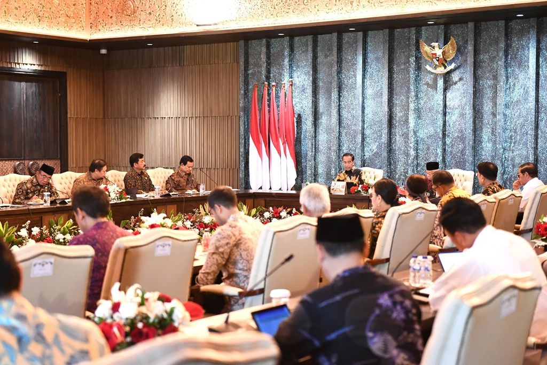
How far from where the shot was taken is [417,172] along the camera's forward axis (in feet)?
36.3

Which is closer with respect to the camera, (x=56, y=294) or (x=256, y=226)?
(x=56, y=294)

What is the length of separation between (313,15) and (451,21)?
2135mm

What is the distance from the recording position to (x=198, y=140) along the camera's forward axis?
43.0ft

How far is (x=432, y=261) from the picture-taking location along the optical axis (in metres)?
5.18

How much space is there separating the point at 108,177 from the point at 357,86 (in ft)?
13.9

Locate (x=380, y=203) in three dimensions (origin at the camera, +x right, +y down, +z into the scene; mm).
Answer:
(847, 170, 5613)

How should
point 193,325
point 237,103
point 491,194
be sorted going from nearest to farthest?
point 193,325, point 491,194, point 237,103

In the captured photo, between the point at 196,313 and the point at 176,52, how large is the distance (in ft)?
35.9

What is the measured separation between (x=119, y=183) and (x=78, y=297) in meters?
7.70

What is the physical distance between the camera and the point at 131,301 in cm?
243

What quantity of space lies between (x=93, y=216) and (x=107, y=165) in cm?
1006

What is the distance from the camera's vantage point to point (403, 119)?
11.3 meters

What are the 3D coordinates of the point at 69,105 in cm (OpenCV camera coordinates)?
(-379, -144, 1313)

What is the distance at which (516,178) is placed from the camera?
10.5m

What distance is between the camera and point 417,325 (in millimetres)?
2279

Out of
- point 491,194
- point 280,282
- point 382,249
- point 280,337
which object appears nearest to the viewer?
point 280,337

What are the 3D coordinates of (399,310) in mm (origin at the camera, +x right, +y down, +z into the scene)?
(393, 399, 2209)

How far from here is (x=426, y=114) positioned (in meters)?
11.1

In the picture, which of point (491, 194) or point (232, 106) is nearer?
point (491, 194)

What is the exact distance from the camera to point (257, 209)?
24.8ft

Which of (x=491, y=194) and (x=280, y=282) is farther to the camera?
(x=491, y=194)

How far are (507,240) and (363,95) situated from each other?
8.49 m
